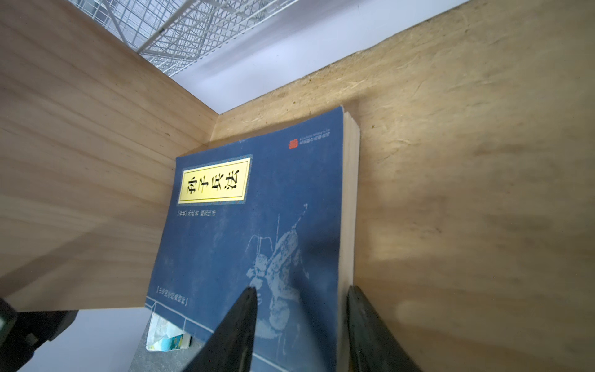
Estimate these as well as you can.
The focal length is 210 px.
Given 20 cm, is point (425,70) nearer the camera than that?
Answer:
yes
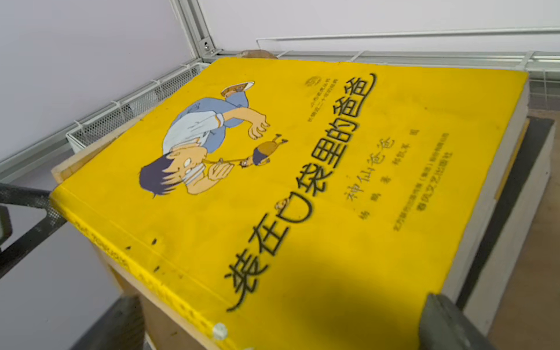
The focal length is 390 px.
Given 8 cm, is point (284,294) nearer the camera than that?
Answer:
no
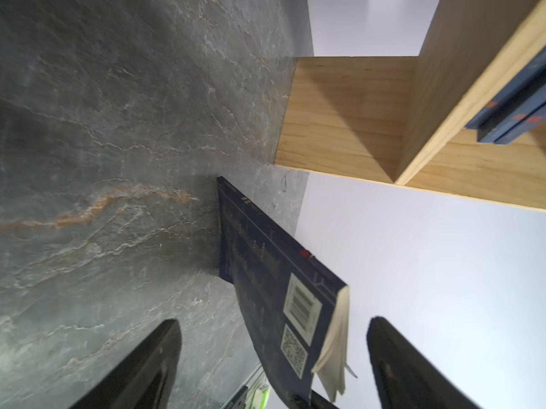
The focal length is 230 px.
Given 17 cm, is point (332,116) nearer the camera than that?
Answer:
no
